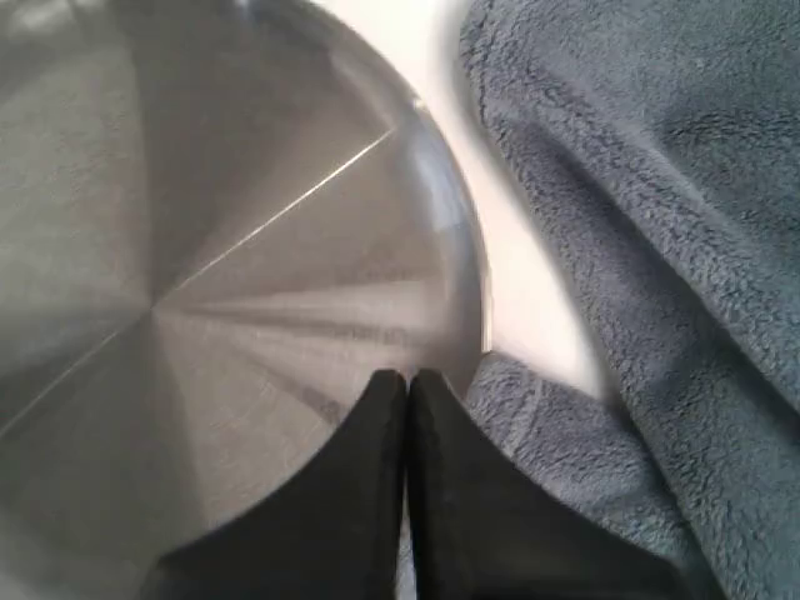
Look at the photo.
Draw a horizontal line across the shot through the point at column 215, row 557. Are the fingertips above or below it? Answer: Above
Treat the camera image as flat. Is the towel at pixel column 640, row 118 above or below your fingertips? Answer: Above
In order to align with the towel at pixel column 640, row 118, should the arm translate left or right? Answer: Right
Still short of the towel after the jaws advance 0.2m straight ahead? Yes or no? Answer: No
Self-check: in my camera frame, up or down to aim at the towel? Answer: Up
